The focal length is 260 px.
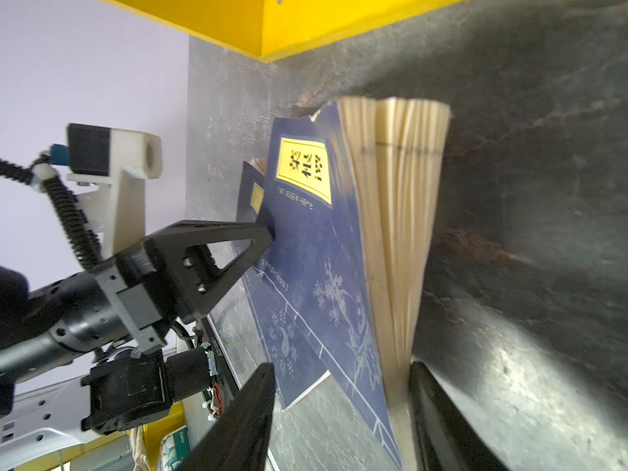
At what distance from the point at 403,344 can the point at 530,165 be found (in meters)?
0.08

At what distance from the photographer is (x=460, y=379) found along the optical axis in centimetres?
12.2

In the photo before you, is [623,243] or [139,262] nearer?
[623,243]

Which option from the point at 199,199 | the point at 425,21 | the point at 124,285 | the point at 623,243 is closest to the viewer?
the point at 623,243

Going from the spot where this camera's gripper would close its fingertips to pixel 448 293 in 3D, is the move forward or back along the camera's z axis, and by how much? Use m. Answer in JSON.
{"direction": "forward", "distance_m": 0.028}

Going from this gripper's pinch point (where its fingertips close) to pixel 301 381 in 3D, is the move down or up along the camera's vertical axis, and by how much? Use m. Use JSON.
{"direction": "down", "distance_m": 0.064}

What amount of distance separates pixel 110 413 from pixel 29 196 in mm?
397

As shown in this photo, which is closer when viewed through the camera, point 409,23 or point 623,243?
point 623,243

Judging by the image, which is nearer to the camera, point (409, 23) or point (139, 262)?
point (409, 23)

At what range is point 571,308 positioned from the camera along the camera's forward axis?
8.6 cm

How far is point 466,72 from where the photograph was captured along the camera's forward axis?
0.11 meters

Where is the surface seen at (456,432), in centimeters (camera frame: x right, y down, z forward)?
(3.4, 4.4, 6.1)

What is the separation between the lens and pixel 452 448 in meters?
0.06

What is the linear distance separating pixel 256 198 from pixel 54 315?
16.7 centimetres

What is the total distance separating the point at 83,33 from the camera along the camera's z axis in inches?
17.73

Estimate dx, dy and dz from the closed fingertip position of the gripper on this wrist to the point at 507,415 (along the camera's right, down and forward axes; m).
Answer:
(0.074, 0.024, 0.011)

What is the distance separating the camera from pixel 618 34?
7.1 cm

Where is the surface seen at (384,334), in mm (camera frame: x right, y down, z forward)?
(26, 34, 96)

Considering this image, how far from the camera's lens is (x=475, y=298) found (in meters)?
0.11

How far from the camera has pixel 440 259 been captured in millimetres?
126

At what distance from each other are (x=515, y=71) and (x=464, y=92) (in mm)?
20

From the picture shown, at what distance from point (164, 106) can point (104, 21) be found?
13.3 centimetres

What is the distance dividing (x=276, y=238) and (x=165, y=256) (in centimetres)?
7.8

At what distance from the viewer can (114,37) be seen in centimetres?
46.8

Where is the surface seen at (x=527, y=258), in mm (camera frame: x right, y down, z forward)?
(84, 8, 96)

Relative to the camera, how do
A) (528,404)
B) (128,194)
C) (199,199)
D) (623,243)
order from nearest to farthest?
(623,243) → (528,404) → (128,194) → (199,199)

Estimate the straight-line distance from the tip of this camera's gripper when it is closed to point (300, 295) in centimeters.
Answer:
10.1
